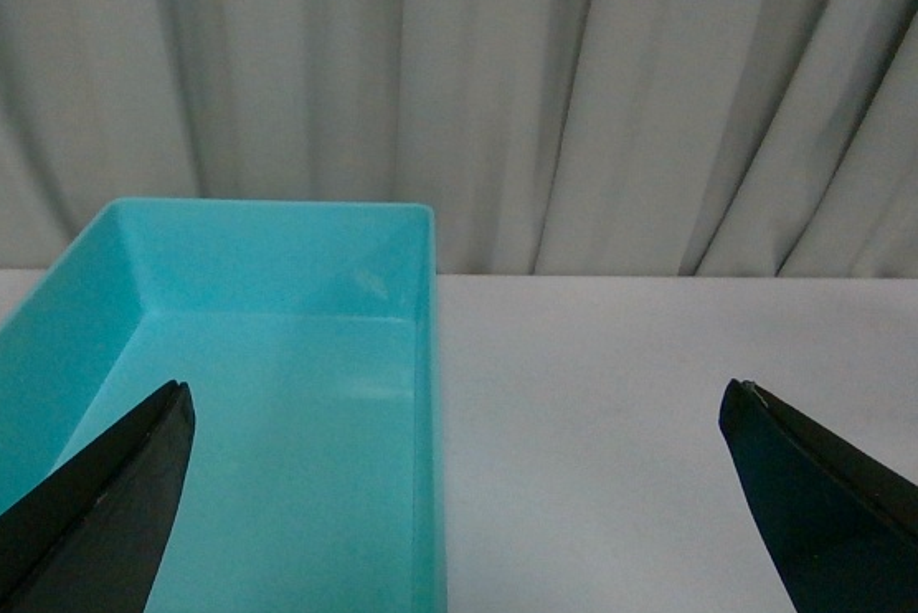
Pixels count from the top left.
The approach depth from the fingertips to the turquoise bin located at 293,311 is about 34.9 centimeters.
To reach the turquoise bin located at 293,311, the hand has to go left.
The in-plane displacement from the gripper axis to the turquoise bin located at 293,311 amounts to 8.4 centimeters left and 23.5 centimeters down.
